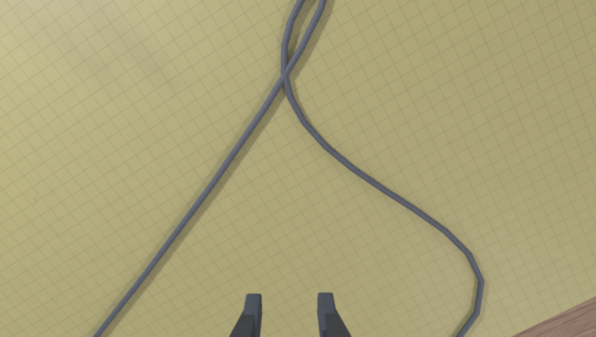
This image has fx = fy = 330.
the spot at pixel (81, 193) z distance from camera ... 20.2cm
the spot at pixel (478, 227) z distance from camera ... 21.0cm
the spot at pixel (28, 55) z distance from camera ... 18.3cm
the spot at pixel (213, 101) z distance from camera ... 19.0cm
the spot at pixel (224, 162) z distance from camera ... 19.5cm
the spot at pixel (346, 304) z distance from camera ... 22.2cm
